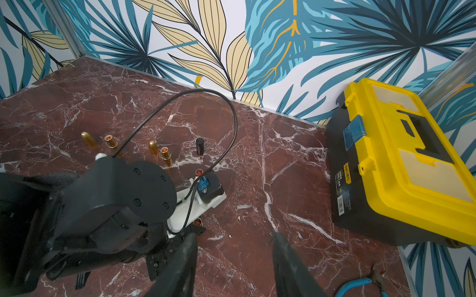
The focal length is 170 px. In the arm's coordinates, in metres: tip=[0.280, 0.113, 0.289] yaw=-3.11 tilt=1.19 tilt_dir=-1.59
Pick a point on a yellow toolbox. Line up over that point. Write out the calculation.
Yellow toolbox: at (404, 183)
Going straight down, the gripper lands at: (214, 283)
Gap right in the picture ≈ 0.279 m
Gap up in the picture ≈ 0.109 m
Picture right, in the arm's axes = (cos(yaw), sin(yaw)) = (cos(-3.11), sin(-3.11)) = (-1.000, -0.032)
Picture up, in the arm's axes = (-sin(yaw), cos(yaw)) = (0.032, -1.000)
Move = gap right × picture right + gap up × picture up = 0.279 × (-1.000, -0.032) + 0.109 × (0.032, -1.000) = (-0.276, -0.118) m
Goal = tip + move = (0.280, 0.113) + (-0.276, -0.118) = (0.004, -0.005) m
Distance to move = √((-0.276)² + (-0.118)²) = 0.300 m
Lined up before moving (within 0.02 m)? 0.300 ≥ 0.02, so no
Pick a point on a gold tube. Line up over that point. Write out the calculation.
Gold tube: at (166, 155)
Going straight down, the gripper lands at: (214, 283)
Gap right in the picture ≈ -0.134 m
Gap up in the picture ≈ 0.219 m
Picture right, in the arm's axes = (cos(yaw), sin(yaw)) = (cos(-3.11), sin(-3.11)) = (-1.000, -0.032)
Picture up, in the arm's axes = (-sin(yaw), cos(yaw)) = (0.032, -1.000)
Move = gap right × picture right + gap up × picture up = -0.134 × (-1.000, -0.032) + 0.219 × (0.032, -1.000) = (0.141, -0.215) m
Goal = tip + move = (0.280, 0.113) + (0.141, -0.215) = (0.421, -0.102) m
Distance to move = √(0.141² + (-0.215)²) = 0.257 m
Lined up before moving (within 0.02 m)? 0.257 ≥ 0.02, so no
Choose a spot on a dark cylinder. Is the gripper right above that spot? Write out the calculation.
Dark cylinder: at (200, 149)
Going straight down, the gripper lands at: (214, 283)
Gap right in the picture ≈ -0.059 m
Gap up in the picture ≈ 0.261 m
Picture right, in the arm's axes = (cos(yaw), sin(yaw)) = (cos(-3.11), sin(-3.11)) = (-1.000, -0.032)
Picture up, in the arm's axes = (-sin(yaw), cos(yaw)) = (0.032, -1.000)
Move = gap right × picture right + gap up × picture up = -0.059 × (-1.000, -0.032) + 0.261 × (0.032, -1.000) = (0.067, -0.259) m
Goal = tip + move = (0.280, 0.113) + (0.067, -0.259) = (0.347, -0.146) m
Distance to move = √(0.067² + (-0.259)²) = 0.268 m
Lined up (within 0.02 m)? 0.268 ≥ 0.02, so no
